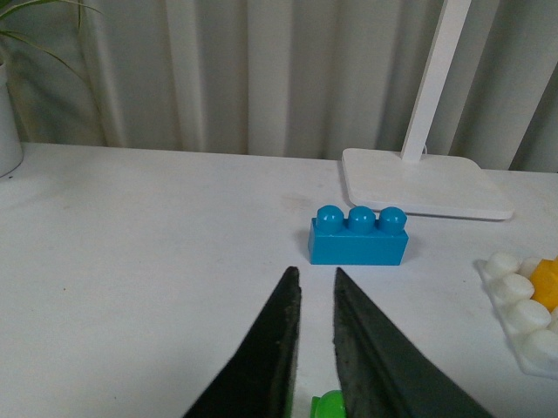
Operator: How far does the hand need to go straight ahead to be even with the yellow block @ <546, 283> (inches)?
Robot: Around 6.4 inches
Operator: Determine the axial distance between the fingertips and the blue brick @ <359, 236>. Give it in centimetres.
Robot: Around 21.3 centimetres
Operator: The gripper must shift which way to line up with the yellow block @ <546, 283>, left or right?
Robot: Right
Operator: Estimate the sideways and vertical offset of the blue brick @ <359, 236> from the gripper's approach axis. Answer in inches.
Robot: 2.8 inches right and 5.0 inches down
